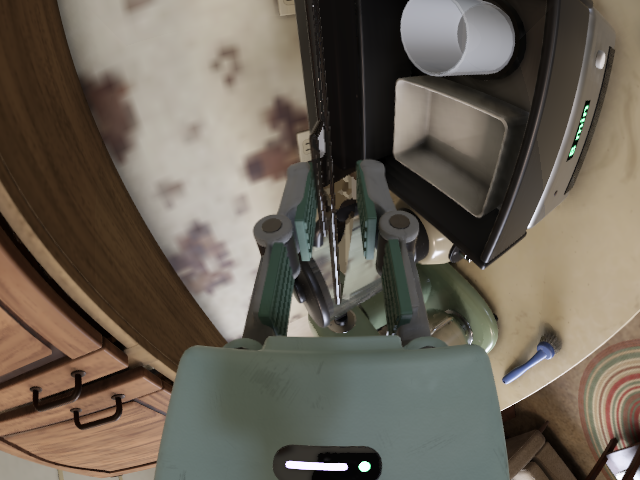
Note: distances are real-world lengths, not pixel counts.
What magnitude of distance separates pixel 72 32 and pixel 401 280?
524 mm

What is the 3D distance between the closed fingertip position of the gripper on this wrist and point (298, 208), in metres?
0.029

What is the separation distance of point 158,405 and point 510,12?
2.077 feet

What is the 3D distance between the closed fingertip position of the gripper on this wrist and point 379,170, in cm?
2.4

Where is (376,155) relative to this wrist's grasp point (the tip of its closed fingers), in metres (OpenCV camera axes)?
(0.070, -0.096, 0.242)

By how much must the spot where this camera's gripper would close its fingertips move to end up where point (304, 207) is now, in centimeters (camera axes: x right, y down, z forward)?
(-1.4, 0.7, -2.2)

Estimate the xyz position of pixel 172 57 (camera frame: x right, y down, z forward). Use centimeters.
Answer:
(-23.0, -28.5, 34.3)

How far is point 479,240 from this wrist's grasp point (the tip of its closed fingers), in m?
0.202

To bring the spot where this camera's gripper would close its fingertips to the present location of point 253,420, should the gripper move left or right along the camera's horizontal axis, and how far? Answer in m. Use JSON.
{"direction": "left", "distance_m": 0.020}

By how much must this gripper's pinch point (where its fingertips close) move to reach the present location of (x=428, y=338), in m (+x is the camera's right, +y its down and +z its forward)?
(0.021, 0.046, -0.066)

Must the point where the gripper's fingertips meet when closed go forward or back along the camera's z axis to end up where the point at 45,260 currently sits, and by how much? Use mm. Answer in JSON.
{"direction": "forward", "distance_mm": 27}

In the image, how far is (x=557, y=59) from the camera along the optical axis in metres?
0.109

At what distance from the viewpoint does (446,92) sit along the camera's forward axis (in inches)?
9.29

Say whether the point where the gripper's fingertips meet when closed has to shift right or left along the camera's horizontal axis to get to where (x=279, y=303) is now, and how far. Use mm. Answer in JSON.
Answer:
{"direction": "left", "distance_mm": 21}

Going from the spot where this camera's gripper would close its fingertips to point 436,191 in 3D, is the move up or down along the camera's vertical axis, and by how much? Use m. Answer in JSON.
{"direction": "up", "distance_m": 0.039}

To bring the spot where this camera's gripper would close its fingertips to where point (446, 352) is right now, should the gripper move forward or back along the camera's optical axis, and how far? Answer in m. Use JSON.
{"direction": "back", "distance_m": 0.082}

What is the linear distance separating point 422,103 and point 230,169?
364 millimetres

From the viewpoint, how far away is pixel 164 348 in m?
0.340

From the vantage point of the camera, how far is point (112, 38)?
0.895ft

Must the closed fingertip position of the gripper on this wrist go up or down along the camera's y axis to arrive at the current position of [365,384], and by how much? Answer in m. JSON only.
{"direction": "down", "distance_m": 0.048}
